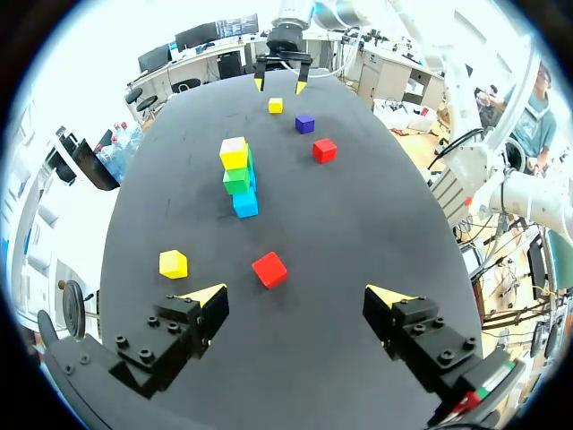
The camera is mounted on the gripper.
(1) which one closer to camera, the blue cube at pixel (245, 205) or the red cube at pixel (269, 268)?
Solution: the red cube
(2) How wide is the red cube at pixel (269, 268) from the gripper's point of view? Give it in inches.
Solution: 1.2 inches
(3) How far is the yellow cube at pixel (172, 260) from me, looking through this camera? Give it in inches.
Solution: 8.1 inches
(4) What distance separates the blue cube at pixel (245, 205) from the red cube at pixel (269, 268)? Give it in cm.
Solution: 9.3 centimetres
